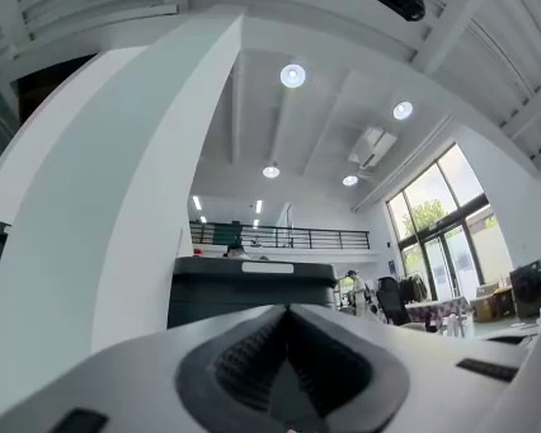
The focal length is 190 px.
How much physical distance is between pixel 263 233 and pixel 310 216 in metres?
1.623

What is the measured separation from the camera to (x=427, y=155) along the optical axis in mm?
4211

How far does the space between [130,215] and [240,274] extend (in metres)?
0.270

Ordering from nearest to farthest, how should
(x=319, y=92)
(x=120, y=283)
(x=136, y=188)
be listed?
(x=120, y=283), (x=136, y=188), (x=319, y=92)

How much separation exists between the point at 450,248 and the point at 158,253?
237.50 inches

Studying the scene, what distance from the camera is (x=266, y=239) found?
19.635 feet

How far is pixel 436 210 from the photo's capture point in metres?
4.274

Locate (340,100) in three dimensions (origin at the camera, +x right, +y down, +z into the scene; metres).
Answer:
(1.632, -2.738, 3.925)

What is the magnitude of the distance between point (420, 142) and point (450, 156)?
39.41 inches

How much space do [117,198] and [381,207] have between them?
23.884ft

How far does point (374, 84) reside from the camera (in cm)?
339.5

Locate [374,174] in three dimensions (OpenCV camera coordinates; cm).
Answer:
(343.8, -140.5, 578.9)

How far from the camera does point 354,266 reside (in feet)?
19.811

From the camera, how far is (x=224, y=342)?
0.068 m

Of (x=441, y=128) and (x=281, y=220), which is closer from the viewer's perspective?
(x=441, y=128)

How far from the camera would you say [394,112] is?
3739 mm

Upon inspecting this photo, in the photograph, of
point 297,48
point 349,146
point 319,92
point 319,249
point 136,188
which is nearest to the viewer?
point 136,188

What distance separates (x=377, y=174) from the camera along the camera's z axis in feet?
18.475

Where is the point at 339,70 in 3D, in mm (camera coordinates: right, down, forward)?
(1412, -3077, 3277)

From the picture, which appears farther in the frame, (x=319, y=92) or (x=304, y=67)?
(x=319, y=92)

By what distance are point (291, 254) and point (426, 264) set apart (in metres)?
4.013

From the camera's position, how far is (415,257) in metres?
4.787

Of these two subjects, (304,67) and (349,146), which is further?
(349,146)
